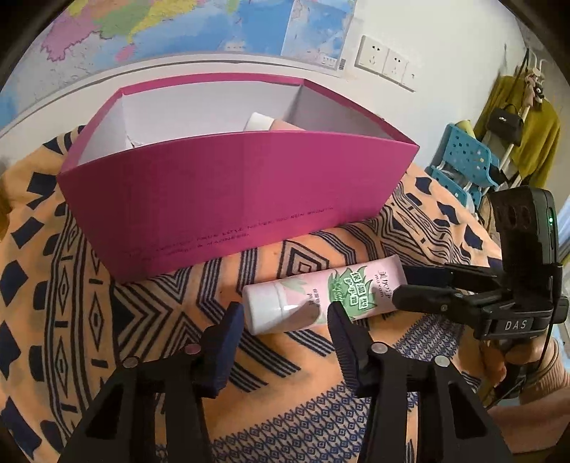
camera to the spot at pixel (270, 370) distance pls
Report lengths in m. Roughly 0.126 m from the viewpoint.
How far is the magenta box located at (231, 199) from me, looking through this camera (m)? Estimated at 0.130 m.
in the picture how much farther away the pink tube located at (320, 296) is than the spot at pixel (219, 347)
Report lengths in m. Around 0.060 m, I think.
The spot at pixel (426, 375): less than 0.03 m from camera? Yes or no? no
what is distance of the spot at pixel (373, 150) to the camera
Report lengths in m. Maybe 0.153 m.
How far into the scene is the spot at pixel (279, 430), counting from the camera (m)? I'd estimate 0.100 m.
